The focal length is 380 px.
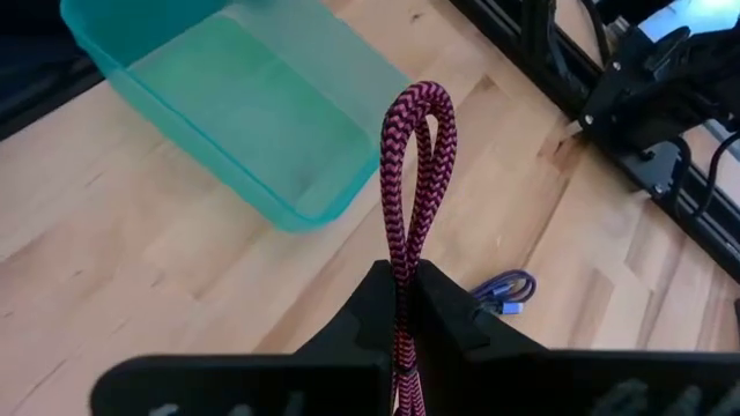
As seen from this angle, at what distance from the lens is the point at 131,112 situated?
0.25m

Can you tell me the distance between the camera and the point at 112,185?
236mm

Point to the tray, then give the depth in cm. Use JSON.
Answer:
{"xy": [231, 104], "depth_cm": 27.9}

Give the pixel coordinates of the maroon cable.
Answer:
(407, 184)

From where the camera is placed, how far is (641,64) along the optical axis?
44.3 centimetres

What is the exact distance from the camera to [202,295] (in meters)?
0.23

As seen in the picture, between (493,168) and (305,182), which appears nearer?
(305,182)

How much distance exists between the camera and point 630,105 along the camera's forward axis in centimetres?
38.1

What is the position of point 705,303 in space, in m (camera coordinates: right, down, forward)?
(0.365, 0.101, 0.400)

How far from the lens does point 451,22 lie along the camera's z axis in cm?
38.7

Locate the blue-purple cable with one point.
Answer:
(507,288)

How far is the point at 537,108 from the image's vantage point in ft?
1.29

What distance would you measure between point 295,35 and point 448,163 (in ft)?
0.89

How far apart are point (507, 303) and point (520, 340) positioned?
26.2cm

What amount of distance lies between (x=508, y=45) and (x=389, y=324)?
406 mm

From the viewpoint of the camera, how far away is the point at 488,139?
1.174ft

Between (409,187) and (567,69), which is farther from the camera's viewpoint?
(567,69)

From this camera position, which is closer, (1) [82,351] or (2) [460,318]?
(2) [460,318]

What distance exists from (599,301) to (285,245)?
295mm

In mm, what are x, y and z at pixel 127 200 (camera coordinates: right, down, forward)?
(-154, -6, 237)
